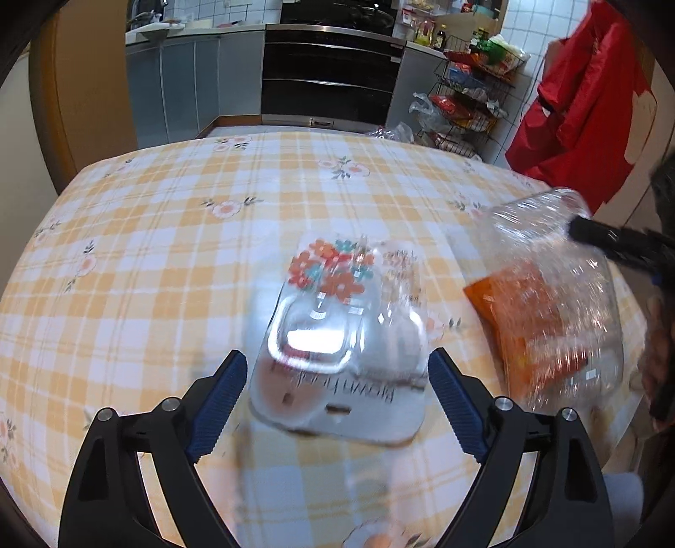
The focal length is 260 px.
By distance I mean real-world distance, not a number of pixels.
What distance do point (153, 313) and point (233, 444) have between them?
4.50 inches

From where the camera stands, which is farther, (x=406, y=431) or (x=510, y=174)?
(x=510, y=174)

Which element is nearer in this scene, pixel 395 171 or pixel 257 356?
pixel 257 356

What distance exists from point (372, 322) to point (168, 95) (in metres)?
1.349

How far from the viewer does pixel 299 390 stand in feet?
0.487

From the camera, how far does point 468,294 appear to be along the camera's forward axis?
217 mm

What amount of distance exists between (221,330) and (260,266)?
0.205ft

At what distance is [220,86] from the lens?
1285 millimetres

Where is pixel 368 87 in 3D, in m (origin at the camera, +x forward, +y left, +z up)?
(1.411, -0.227, 1.322)

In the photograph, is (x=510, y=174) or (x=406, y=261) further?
(x=510, y=174)

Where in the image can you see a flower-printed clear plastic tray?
[338,337]

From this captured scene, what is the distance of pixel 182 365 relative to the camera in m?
0.145

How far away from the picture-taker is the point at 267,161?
31.4cm

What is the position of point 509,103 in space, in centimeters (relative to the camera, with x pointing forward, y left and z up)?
(86.5, -89.1, 90.8)

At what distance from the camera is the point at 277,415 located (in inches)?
5.39

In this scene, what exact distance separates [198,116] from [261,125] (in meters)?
0.518

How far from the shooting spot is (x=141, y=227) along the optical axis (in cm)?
21.3

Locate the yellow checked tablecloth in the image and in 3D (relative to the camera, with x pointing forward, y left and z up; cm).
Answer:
(169, 253), at (19.8, 15.0, 2.4)

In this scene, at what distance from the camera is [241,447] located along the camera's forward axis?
4.79 inches
